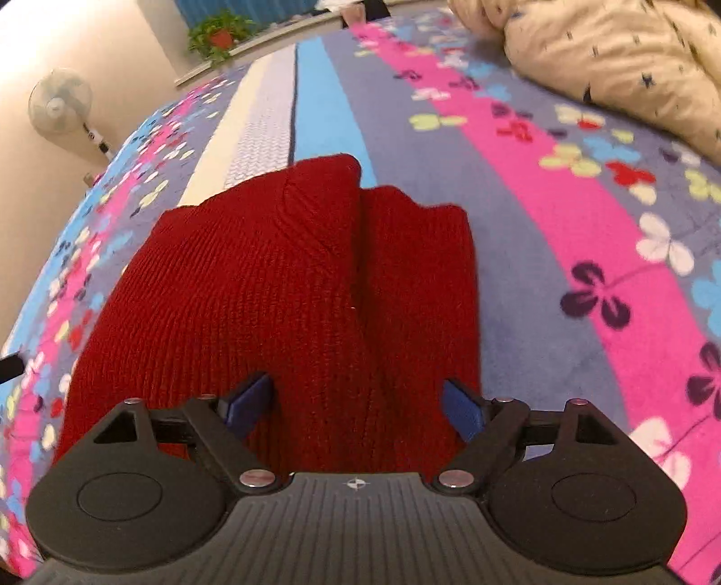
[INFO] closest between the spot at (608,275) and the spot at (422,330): spot at (422,330)
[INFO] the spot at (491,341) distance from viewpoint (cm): 21
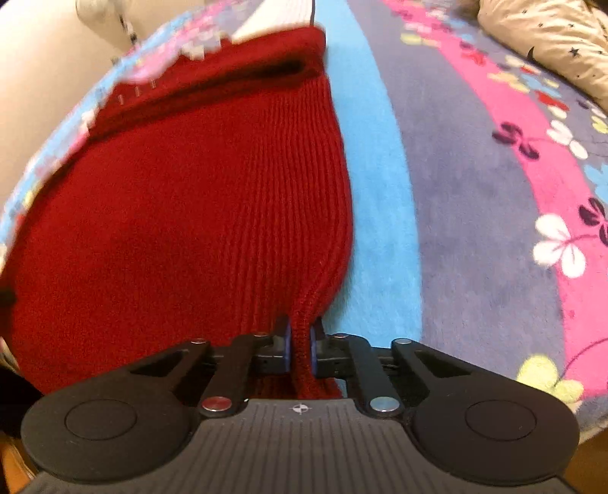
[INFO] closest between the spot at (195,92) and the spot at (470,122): spot at (470,122)
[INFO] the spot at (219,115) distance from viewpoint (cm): 30
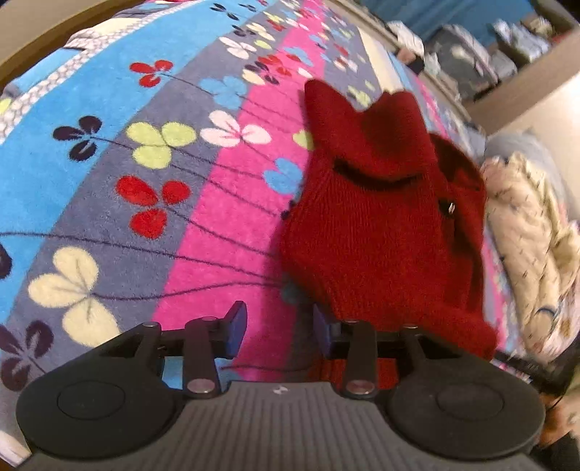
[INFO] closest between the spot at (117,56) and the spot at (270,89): spot at (117,56)
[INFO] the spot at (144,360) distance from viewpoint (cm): 7
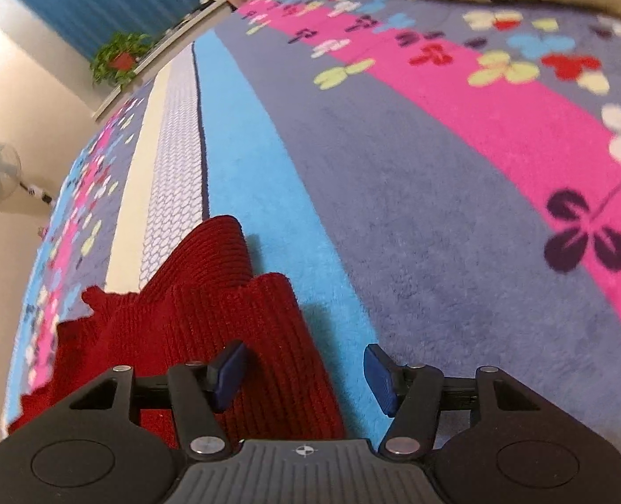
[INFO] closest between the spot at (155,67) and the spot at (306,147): spot at (306,147)
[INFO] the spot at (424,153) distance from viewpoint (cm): 23
